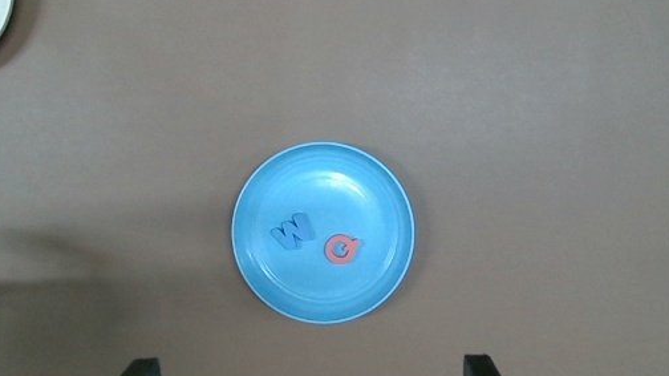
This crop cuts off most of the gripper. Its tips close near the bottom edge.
the blue plate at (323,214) camera depth - 23 inches
